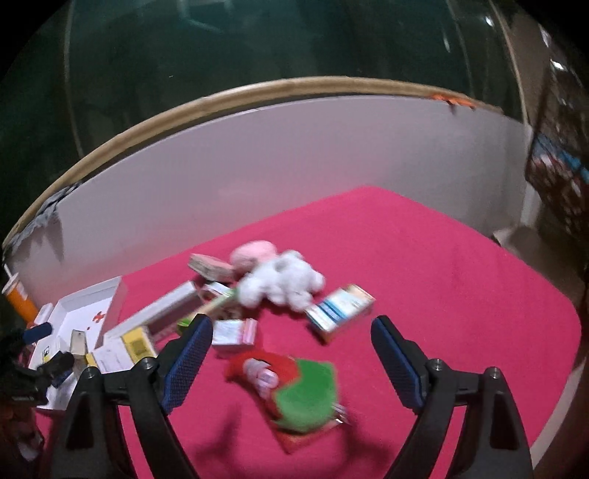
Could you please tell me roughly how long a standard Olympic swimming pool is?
A standard Olympic swimming pool is 50 metres long.
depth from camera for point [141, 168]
approximately 0.367 m
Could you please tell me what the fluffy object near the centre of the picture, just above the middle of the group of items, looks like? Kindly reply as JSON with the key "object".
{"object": "white plush toy"}
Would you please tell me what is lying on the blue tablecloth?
The table covering is actually bright pink, and it holds several small boxes, a soft toy and other items.
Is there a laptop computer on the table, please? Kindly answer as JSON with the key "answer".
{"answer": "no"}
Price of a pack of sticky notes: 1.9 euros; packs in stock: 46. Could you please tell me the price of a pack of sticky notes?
1.9 euros
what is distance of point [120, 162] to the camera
approximately 0.342 m
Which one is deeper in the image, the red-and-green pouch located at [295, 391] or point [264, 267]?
point [264, 267]
